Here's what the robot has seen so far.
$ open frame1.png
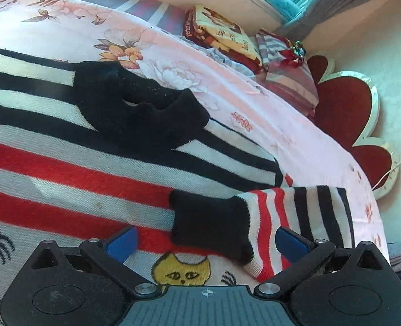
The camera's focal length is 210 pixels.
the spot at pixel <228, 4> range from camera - 50.5 inches
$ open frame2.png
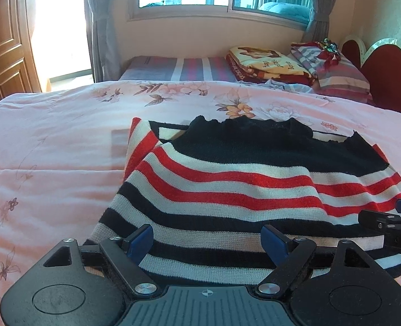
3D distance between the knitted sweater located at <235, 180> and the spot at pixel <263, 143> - 4.0 inches
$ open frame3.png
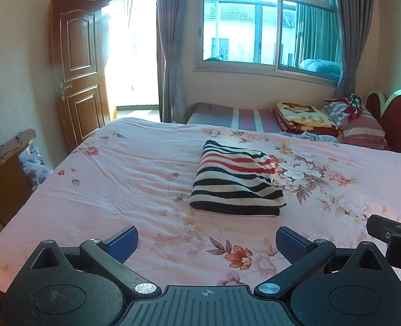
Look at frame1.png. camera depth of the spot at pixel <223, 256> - 6.4 inches
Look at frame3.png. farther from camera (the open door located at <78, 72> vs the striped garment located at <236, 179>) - The open door
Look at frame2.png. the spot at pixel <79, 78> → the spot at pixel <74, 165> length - 118.2 inches
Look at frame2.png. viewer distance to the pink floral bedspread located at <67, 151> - 11.1 inches
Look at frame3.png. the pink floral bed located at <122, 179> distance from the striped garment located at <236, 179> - 11.8 inches
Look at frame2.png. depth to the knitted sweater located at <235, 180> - 8.7 inches
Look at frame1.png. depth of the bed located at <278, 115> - 15.1 inches
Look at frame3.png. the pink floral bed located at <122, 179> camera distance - 21.5 inches
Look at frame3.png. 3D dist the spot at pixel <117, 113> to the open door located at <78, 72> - 61.3 inches
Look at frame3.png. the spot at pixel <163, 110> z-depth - 85.3 inches
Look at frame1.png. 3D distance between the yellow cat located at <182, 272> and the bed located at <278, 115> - 13.4 inches
